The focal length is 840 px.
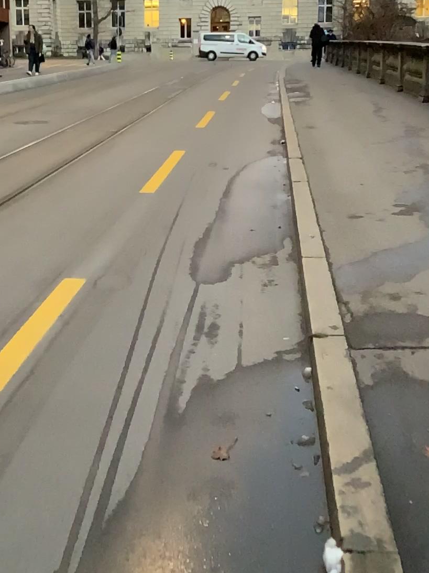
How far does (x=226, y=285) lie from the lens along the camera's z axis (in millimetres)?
4934

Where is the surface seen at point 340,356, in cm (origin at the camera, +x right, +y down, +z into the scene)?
(55, 30, 375)

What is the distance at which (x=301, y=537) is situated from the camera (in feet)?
8.43

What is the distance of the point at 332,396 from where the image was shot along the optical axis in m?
3.40

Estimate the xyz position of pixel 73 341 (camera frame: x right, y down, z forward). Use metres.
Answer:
(-0.69, 0.27, 4.13)

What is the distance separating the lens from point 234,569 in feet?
7.97

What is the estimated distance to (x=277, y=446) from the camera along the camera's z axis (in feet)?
10.2

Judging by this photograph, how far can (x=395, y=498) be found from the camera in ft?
8.65

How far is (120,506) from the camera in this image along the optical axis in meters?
2.74

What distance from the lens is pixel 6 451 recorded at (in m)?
3.07

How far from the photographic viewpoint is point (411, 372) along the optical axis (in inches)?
139

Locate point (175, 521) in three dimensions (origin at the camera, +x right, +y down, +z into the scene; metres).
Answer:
(-0.12, 0.72, 2.66)
